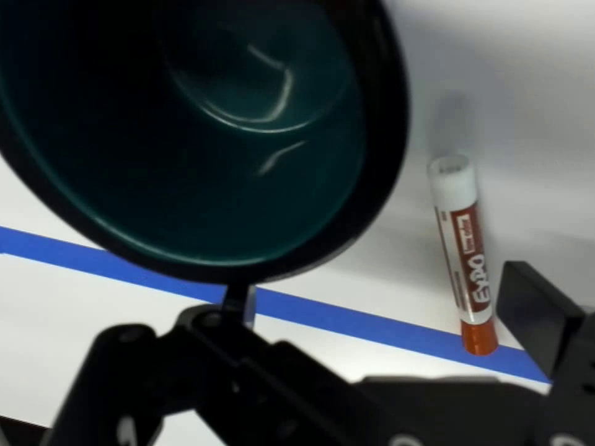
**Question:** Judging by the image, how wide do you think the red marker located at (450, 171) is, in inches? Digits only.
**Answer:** 0.6

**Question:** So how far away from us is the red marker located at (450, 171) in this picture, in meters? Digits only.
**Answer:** 0.183

